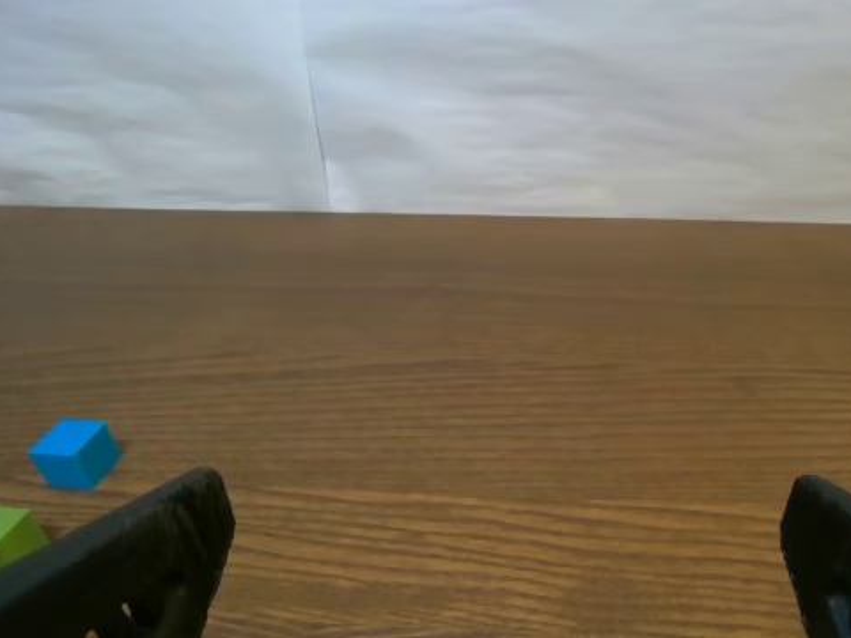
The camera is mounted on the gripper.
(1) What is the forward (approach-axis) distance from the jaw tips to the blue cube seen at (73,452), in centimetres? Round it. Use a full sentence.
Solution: The blue cube seen at (73,452) lies ahead of the gripper tips, along the gripper axis, by 16 centimetres.
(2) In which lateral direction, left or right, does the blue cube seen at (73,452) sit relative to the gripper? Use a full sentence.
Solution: Relative to the end effector, the blue cube seen at (73,452) falls on the left.
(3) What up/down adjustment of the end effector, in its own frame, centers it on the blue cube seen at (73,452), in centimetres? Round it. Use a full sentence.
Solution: The up/down move of the end effector in its own frame that lines it up with the blue cube seen at (73,452) is 13 centimetres down.
